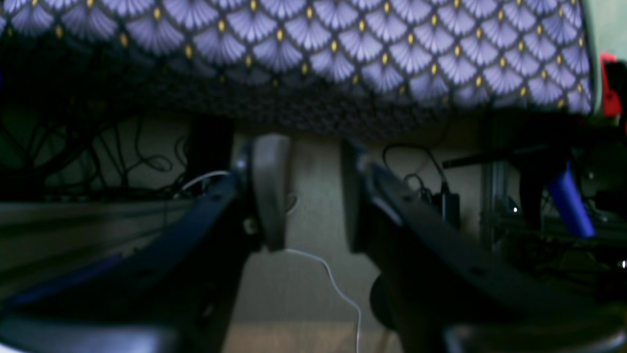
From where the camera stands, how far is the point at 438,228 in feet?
0.23

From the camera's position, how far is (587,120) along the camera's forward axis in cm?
24.3

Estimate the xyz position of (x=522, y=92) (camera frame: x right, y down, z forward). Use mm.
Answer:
(166, -67, 216)

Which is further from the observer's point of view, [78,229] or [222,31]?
[78,229]

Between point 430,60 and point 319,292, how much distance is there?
88.3cm

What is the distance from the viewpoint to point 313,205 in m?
0.95

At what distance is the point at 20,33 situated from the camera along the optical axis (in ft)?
0.54

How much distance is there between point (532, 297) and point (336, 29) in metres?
0.19

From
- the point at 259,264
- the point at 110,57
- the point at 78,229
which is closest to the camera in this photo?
the point at 110,57

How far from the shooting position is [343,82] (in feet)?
0.66

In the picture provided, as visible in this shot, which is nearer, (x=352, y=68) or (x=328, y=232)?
(x=352, y=68)

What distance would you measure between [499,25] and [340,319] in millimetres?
956

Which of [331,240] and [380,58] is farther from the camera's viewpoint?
[331,240]

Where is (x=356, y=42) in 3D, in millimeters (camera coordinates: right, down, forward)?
(31, -96, 196)

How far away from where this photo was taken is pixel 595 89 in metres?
0.23

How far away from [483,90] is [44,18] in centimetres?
30.1

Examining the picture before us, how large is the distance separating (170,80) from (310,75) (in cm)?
10.6

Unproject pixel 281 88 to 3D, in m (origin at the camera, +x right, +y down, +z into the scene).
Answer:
(-0.025, -0.068, 0.213)

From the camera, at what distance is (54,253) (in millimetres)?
220

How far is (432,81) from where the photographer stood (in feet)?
0.67

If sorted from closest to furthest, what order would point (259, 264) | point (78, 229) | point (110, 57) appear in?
point (110, 57) < point (78, 229) < point (259, 264)

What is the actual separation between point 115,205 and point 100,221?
33 millimetres

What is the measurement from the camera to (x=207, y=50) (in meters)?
0.18
